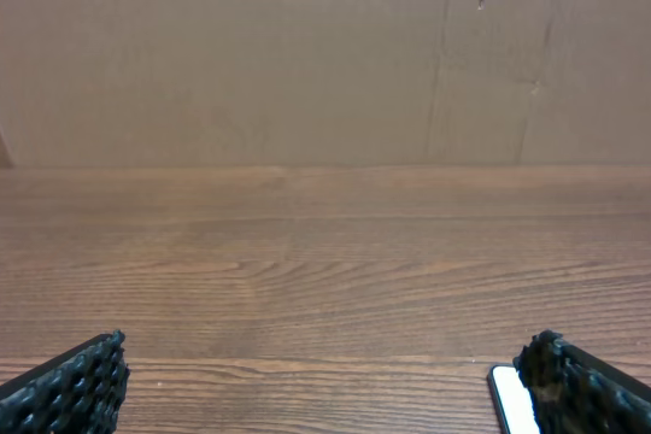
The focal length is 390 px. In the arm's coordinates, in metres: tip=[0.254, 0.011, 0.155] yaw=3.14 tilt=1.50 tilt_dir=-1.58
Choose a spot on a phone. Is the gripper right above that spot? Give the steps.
Phone: at (511, 397)
Spot straight below the gripper: below the image
Gap right in the image: about 0.137 m
Gap up in the image: about 0.102 m
Image right, in the arm's axes = (cos(yaw), sin(yaw)) = (cos(3.14), sin(3.14)) = (-1.000, 0.002)
Image up, in the arm's axes = (-sin(yaw), cos(yaw)) = (-0.002, -1.000)
Move = gap right * image right + gap up * image up = 0.137 * (-1.000, 0.002) + 0.102 * (-0.002, -1.000) = (-0.137, -0.102) m
Goal = tip + move = (0.254, 0.011) + (-0.137, -0.102) = (0.117, -0.091) m
Length of the move = sqrt((-0.137)^2 + (-0.102)^2) = 0.171 m
Lined up (within 0.02 m)? 0.171 >= 0.02, so no
